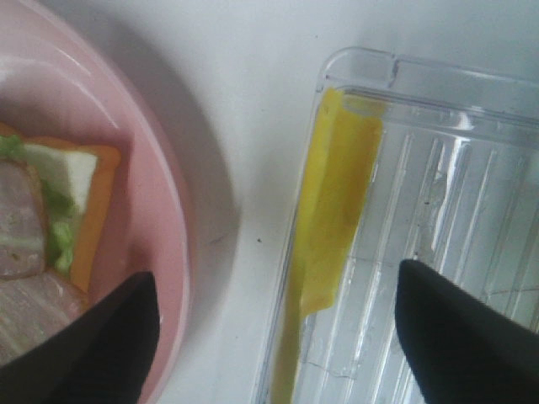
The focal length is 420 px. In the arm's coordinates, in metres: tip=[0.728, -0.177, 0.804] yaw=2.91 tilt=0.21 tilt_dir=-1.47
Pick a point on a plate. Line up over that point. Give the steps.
Plate: at (61, 90)
Going straight down, the gripper lands at: (276, 237)
Error right in the image ≈ -0.085 m
Error up in the image ≈ 0.061 m
Image right, in the arm's axes = (cos(yaw), sin(yaw)) = (cos(2.91), sin(2.91)) = (-0.973, 0.230)
Image up, in the arm's axes = (-sin(yaw), cos(yaw)) = (-0.230, -0.973)
Move = error right × image right + error up × image up = -0.085 × (-0.973, 0.230) + 0.061 × (-0.230, -0.973) = (0.069, -0.079) m
Target = tip + move = (0.728, -0.177) + (0.069, -0.079) = (0.797, -0.256) m
Length of the move = √(0.069² + (-0.079)²) = 0.105 m
Lined up already (within 0.02 m)? 0.105 ≥ 0.02, so no
